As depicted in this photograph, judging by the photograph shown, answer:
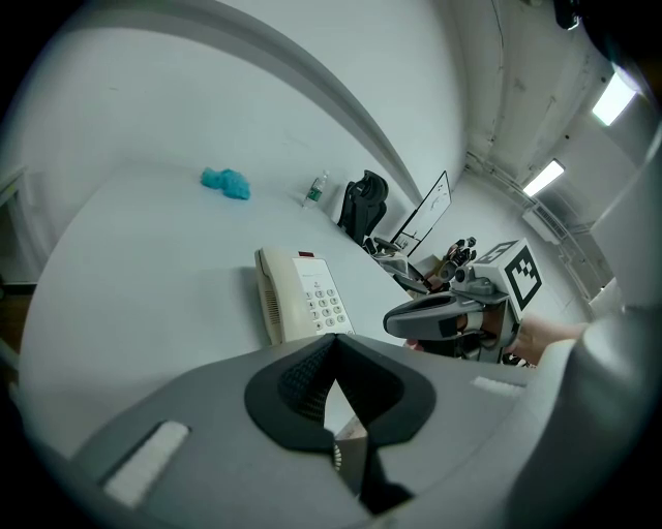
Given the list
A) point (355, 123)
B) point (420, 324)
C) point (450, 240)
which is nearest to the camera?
point (420, 324)

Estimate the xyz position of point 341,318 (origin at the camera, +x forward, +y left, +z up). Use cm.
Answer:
(29.0, -1.5, -11.0)

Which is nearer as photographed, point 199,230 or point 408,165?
point 199,230

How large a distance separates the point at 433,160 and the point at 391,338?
2.419 meters

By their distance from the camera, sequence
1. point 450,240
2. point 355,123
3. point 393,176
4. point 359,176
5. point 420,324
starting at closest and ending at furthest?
point 420,324 → point 355,123 → point 359,176 → point 393,176 → point 450,240

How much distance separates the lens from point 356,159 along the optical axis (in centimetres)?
123.0

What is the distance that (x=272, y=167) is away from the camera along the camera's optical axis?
0.879m

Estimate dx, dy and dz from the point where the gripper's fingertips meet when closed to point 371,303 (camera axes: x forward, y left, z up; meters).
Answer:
(0.346, -0.106, -0.072)

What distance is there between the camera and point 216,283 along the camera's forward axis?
23.8 cm

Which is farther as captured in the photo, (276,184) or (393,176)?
(393,176)

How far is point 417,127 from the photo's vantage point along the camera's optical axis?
116.0cm

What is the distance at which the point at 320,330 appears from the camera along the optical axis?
248 millimetres

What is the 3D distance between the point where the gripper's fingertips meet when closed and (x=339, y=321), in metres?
0.183

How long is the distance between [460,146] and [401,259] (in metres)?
2.881

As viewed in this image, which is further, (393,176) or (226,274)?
(393,176)

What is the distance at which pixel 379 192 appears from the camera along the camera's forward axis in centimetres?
73.9

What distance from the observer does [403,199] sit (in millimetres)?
2147

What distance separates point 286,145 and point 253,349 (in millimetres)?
1089

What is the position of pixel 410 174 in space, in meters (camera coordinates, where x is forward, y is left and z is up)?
(1.611, -0.905, 1.048)

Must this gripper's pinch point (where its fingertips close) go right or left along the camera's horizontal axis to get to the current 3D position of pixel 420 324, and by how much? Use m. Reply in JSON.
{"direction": "right", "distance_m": 0.082}

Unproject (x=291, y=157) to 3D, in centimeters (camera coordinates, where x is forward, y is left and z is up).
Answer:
(90.6, 28.4, 69.5)

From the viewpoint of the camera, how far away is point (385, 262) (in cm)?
93.4

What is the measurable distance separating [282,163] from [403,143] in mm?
1166

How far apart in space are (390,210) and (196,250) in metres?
2.292

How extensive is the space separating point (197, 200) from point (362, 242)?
28.55 inches

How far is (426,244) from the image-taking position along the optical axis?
10.694ft

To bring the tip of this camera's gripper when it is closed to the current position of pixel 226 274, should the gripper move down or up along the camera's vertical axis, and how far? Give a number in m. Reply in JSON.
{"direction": "up", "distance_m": 0.029}
